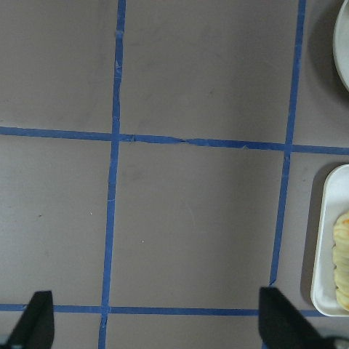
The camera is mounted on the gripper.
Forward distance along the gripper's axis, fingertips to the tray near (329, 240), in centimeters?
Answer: About 32 cm, forward only.
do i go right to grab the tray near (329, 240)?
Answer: Yes.
